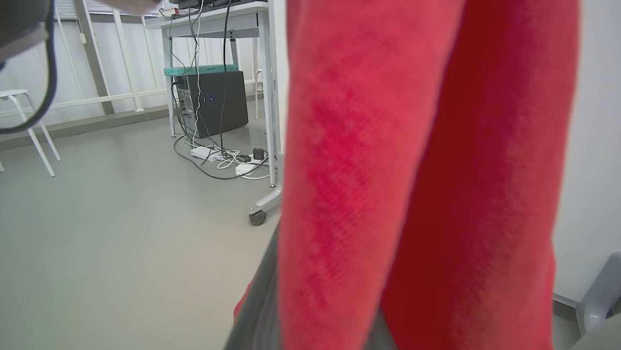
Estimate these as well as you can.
Q1. Identify whichever of the surface at (561, 307) and the surface at (59, 167) lies farther from the camera.
A1. surface at (59, 167)

Q2. Identify whichever of the surface at (236, 21) and the surface at (58, 152) lies farther from the camera.
A2. surface at (58, 152)

Q3. Identify whichever of the surface at (254, 154) and the surface at (230, 66) lies farther from the camera.
A3. surface at (230, 66)

Q4. What depth does the camera see the surface at (49, 139) at in metres? Just the number.
A4. 1.75

Q5. Give me the direct distance from the surface at (49, 139) to the surface at (230, 66). In metres, please. Just the number.
A5. 1.44

Q6. Let me check the distance from the surface at (58, 152) to the surface at (59, 167). In metres, please. Just the number.
A6. 0.32

Q7. What is the distance between the surface at (236, 21) and the surface at (254, 154), measured point to point in metres? Just the number.
A7. 0.69

